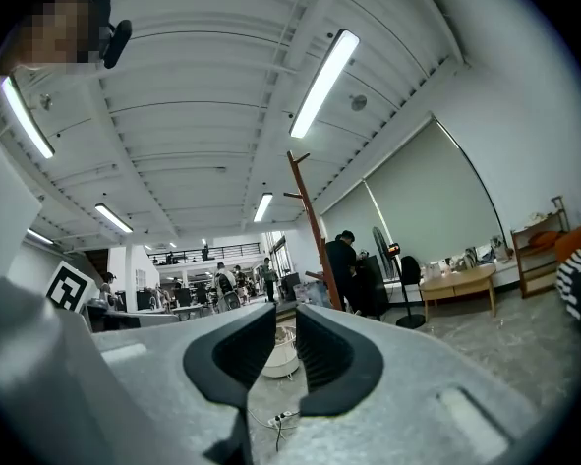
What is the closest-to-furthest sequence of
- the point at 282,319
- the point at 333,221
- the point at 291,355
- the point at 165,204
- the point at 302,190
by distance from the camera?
1. the point at 302,190
2. the point at 291,355
3. the point at 165,204
4. the point at 282,319
5. the point at 333,221

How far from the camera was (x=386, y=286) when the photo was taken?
7.921 feet

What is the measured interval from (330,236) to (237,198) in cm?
256.8

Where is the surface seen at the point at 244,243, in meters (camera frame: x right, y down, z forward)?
(-1.704, 0.400, 5.305)

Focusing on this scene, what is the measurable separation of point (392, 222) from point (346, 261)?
1349 millimetres

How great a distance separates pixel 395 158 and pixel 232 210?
3566mm

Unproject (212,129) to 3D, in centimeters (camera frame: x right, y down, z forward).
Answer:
(-92.2, -124.6, 143.9)

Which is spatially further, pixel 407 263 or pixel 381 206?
pixel 381 206

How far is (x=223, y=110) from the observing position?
1.269m

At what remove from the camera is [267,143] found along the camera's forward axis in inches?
69.52

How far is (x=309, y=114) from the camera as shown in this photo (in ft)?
4.152

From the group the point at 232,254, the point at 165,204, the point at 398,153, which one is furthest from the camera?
the point at 232,254

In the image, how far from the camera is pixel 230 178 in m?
2.372

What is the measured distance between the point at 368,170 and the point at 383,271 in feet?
6.418

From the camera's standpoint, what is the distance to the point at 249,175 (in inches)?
95.88

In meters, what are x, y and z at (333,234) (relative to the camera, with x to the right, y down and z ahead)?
(1.148, 0.051, 3.860)

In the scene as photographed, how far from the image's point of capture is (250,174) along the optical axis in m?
2.368

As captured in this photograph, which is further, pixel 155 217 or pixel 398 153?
pixel 155 217

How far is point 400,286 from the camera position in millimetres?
2165

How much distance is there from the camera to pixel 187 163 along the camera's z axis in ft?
5.786

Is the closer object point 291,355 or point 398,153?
point 291,355

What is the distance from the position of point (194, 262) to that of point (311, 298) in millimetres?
4195

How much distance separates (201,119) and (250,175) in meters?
1.182
